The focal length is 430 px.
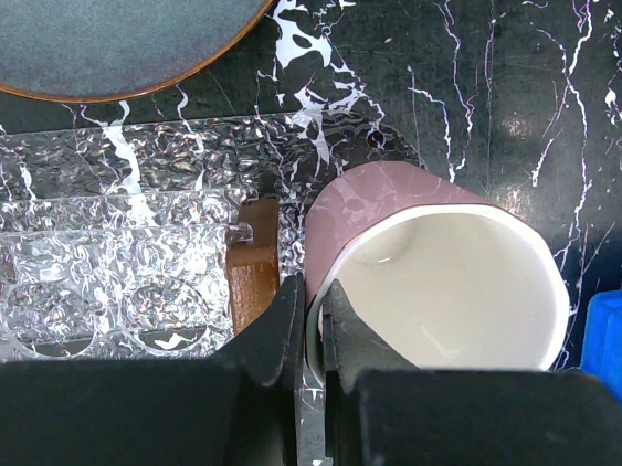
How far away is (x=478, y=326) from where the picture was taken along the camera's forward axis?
0.559ft

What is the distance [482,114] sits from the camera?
0.745 ft

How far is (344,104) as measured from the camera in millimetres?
221

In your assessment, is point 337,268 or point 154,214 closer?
point 337,268

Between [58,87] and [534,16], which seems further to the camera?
[534,16]

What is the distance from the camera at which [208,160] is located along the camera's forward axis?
22.5cm

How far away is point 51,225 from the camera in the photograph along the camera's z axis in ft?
0.754

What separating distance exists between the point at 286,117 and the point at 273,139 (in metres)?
0.013

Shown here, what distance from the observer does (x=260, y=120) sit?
0.722 ft

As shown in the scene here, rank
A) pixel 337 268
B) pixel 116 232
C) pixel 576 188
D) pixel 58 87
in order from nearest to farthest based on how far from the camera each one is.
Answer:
pixel 337 268
pixel 58 87
pixel 116 232
pixel 576 188

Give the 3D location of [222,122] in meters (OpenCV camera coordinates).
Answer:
(-0.045, -0.057, 0.219)

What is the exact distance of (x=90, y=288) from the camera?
0.228 meters

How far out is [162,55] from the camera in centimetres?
19.0

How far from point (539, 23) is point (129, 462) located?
0.839 feet

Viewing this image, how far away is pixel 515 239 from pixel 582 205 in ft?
0.504

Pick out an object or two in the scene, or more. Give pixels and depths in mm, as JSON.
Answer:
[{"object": "plate", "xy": [108, 12], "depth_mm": 190}, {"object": "rack", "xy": [63, 278], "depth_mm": 218}, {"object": "tray", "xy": [74, 180], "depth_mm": 223}, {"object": "mug", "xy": [439, 289], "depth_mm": 200}]

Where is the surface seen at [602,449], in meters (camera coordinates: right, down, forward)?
(0.020, 0.015, 0.029)
